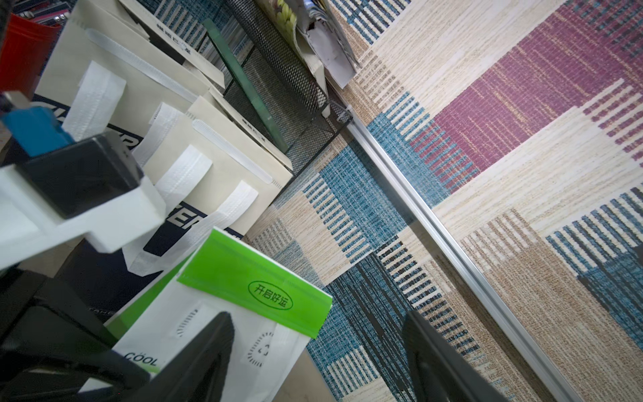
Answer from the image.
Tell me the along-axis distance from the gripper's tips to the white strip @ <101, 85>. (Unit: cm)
15.1 centimeters

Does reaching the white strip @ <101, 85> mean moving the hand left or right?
left

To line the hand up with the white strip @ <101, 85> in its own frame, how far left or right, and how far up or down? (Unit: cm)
left by 18.9 centimeters; up by 8.2 centimeters

